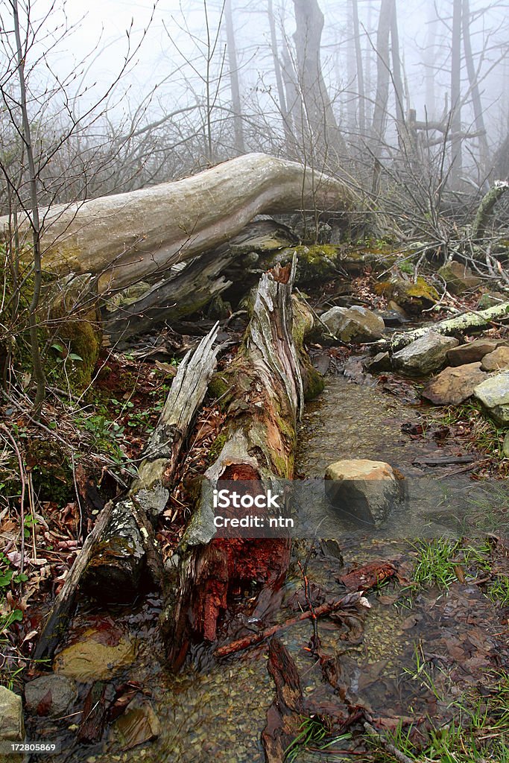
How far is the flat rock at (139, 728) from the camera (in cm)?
176.3
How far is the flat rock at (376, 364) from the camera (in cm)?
489.5
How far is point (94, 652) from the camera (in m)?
2.045
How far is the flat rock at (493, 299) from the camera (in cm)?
587.3
